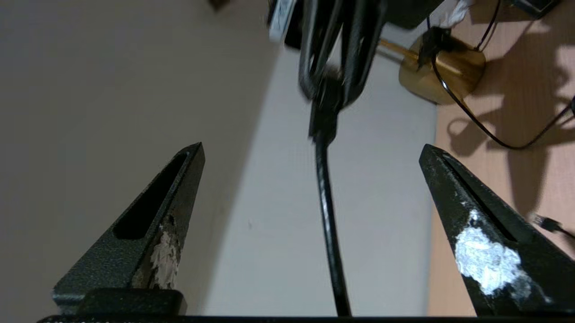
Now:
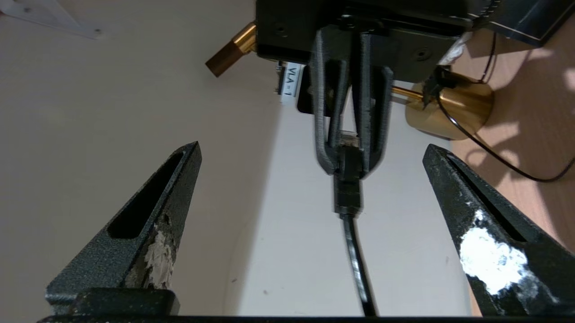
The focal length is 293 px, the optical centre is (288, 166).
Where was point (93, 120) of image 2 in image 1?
[83, 42]
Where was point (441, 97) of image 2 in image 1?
[436, 60]
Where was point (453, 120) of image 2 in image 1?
[444, 84]
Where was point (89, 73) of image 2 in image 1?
out of view
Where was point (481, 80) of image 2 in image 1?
[477, 48]
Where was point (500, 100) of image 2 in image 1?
[490, 70]
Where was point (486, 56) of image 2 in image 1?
[486, 23]
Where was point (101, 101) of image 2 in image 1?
[91, 22]
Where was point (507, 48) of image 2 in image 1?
[508, 17]
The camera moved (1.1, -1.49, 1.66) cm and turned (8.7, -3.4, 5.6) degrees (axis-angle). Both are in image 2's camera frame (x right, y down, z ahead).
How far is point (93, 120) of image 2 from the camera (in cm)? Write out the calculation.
Same point in image 1: (83, 42)
Lens distortion: small
Without the rotation = (83, 42) rotated by (-8.7, 3.4, -5.6) degrees = (108, 113)
Shift in x = 108 - 93 = 15 px
Pixels from centre = 108 - 288 = -180 px
Depth = (focal length × move right - pixels from centre × move ahead) / shift = (293 × 1.1 - (-180) × 1.66) / 15 = (322.3 - (-298.8)) / 15 = 621.1 / 15 = 41.4 cm
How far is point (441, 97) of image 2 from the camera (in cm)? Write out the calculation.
Same point in image 1: (436, 60)
Lens distortion: small
Without the rotation = (436, 60) rotated by (-8.7, 3.4, -5.6) degrees = (442, 91)
Shift in y = 91 - 97 = -6 px, too small to triangulate
Depth ≈ 52.6 cm
